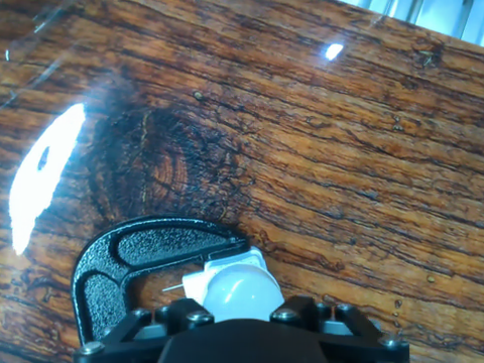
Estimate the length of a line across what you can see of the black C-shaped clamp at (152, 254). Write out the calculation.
Actual size ~ 11.8 cm
Opposite edges: (72, 303), (207, 222)
Size in pixels = sqrt((207 - 72)**2 + (303 - 222)**2) = 157 px
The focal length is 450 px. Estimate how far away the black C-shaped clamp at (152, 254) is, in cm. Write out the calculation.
Distance = focal length * actual size / size in pixels = 450 * 11.8 / 157 = 33.8 cm
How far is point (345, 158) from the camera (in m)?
0.367
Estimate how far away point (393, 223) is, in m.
0.368
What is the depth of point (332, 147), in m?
0.366
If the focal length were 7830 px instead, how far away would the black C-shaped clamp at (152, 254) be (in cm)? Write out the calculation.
Distance = focal length * actual size / size in pixels = 7830 * 11.8 / 157 = 588.5 cm
